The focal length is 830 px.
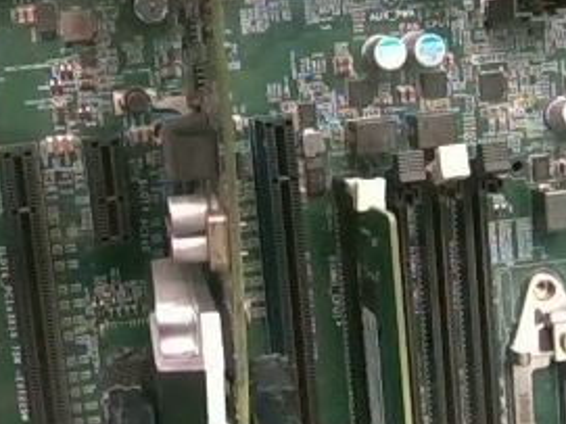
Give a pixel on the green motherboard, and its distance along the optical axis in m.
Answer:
(46, 51), 0.189 m

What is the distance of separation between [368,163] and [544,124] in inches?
1.83

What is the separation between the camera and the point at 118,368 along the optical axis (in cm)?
20.5

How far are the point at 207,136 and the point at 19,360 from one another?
3.50 inches

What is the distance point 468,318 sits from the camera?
0.728 ft

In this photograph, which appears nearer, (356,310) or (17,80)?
(17,80)

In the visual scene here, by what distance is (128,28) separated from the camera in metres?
0.192

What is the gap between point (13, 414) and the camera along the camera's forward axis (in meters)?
0.202

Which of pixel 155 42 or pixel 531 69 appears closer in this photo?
pixel 155 42

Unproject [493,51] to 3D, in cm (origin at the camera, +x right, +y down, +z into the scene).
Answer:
(5.2, -4.1, 21.4)

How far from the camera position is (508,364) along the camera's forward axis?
9.06 inches

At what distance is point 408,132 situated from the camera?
21.3 cm

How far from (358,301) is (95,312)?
0.212 feet

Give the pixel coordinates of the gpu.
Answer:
(191, 324)

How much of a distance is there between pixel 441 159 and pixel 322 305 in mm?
48

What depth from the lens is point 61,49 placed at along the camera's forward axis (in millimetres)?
189

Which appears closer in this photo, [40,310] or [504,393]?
[40,310]

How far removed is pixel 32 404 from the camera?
0.665ft

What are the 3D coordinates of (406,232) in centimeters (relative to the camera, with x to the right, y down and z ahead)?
(2.9, 0.5, 21.3)
